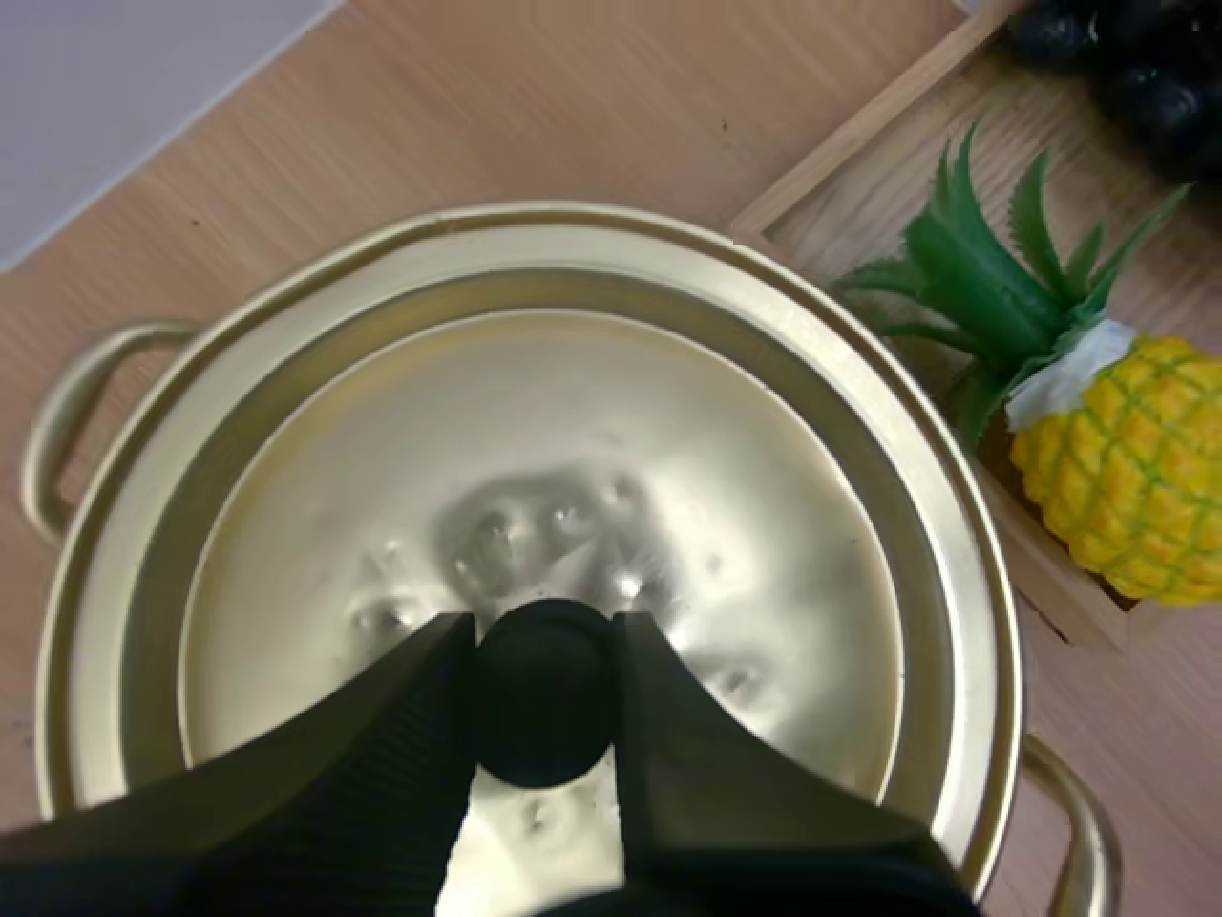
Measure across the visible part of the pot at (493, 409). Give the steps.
Actual size: about 18.7 cm
Opposite edges: (24, 483), (1004, 575)
Apparent size = sqrt((1004 - 24)^2 + (575 - 483)^2) = 984 px
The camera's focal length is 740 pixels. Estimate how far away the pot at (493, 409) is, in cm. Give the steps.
Depth = focal length * actual size / apparent size = 740 * 18.7 / 984 = 14.1 cm
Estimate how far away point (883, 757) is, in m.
0.15
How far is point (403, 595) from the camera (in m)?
0.14
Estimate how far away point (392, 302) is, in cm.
14.1
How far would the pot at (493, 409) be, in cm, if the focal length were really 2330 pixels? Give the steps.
Depth = focal length * actual size / apparent size = 2330 * 18.7 / 984 = 44.3 cm
